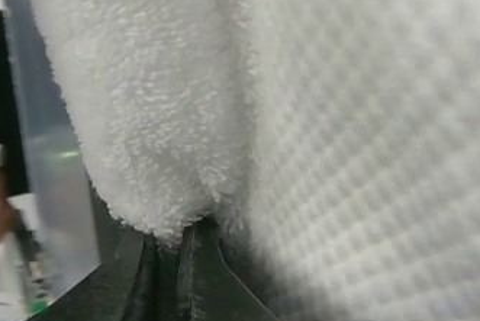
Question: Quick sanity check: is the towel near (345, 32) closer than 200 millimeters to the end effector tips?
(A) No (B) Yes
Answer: (B)

